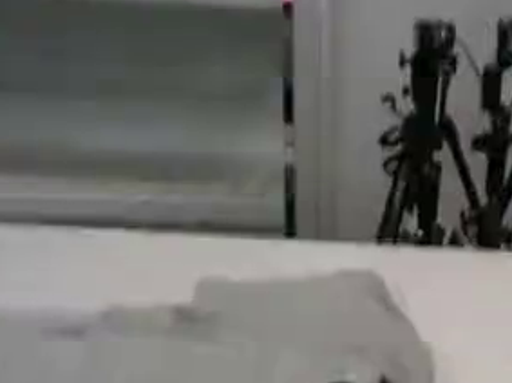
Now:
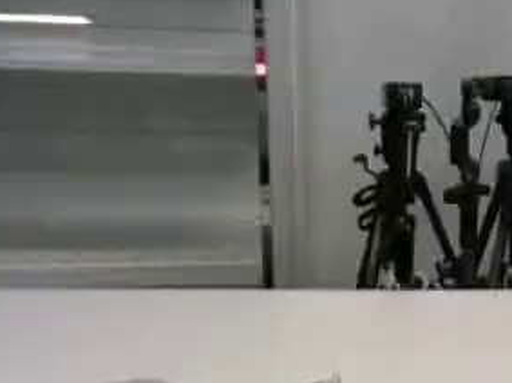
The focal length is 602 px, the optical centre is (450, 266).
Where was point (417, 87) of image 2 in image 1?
[450, 28]
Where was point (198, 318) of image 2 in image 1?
[212, 266]
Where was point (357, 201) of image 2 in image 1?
[383, 142]
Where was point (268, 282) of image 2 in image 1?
[289, 224]
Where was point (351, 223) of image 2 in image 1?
[376, 165]
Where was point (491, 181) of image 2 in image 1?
out of view
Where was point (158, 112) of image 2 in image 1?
[183, 39]
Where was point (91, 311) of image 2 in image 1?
[107, 252]
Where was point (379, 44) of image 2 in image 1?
out of view
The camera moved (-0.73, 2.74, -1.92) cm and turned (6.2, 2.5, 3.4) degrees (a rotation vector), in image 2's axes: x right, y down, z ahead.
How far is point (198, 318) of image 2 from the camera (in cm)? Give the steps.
In image 1: (212, 266)
Lens distortion: small
Corrected for the turn = (212, 266) rotated by (-6.2, -2.5, -3.4) degrees = (182, 347)
Shift in y = 347 - 318 = 29 px
Pixels from centre = 347 - 266 = 81 px
Depth = (focal length * move down - pixels from centre * move ahead) / shift = (602 * 2.74 - 81 * (-1.92)) / 29 = (1649.48 - (-155.52)) / 29 = 1805 / 29 = 62.2 cm
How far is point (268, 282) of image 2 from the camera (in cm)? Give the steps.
In image 1: (289, 224)
Lens distortion: small
Corrected for the turn = (289, 224) rotated by (-6.2, -2.5, -3.4) degrees = (260, 300)
Shift in y = 300 - 282 = 18 px
Pixels from centre = 300 - 266 = 34 px
Depth = (focal length * move down - pixels from centre * move ahead) / shift = (602 * 2.74 - 34 * (-1.92)) / 18 = (1649.48 - (-65.28)) / 18 = 1714.76 / 18 = 95.3 cm
